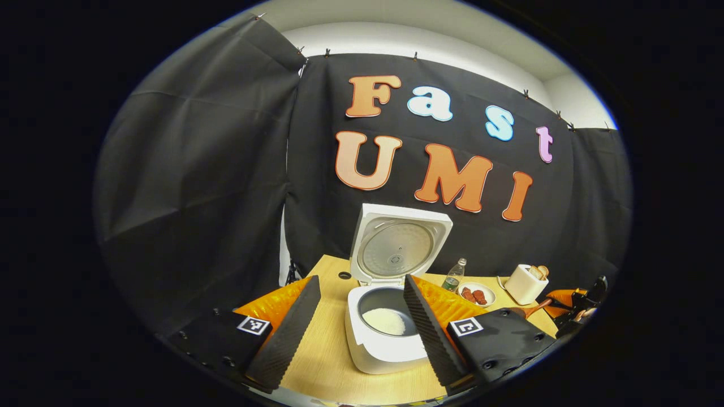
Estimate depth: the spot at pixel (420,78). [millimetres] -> 688 millimetres
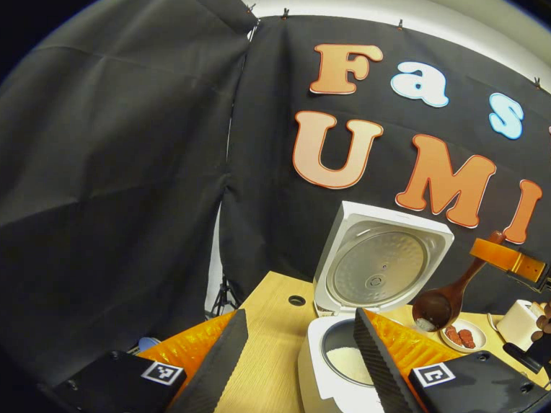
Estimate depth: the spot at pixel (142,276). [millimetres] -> 631 millimetres
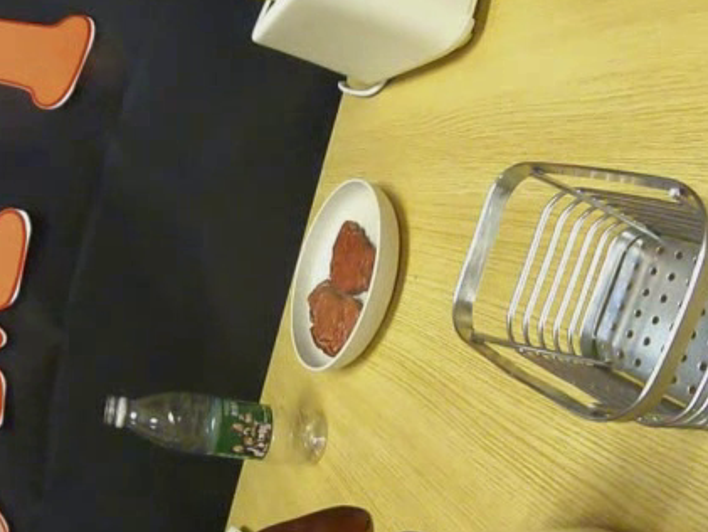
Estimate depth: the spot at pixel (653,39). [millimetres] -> 240 millimetres
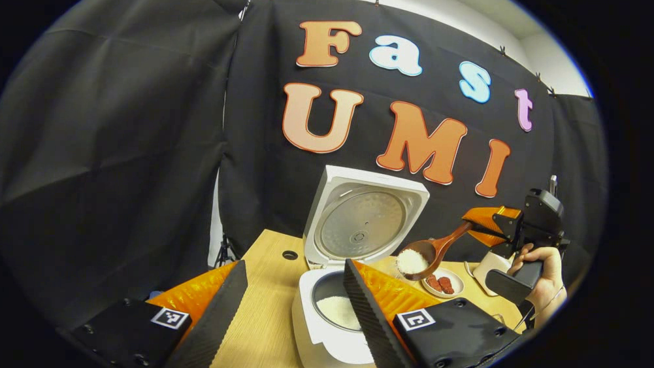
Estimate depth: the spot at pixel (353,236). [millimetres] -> 413 millimetres
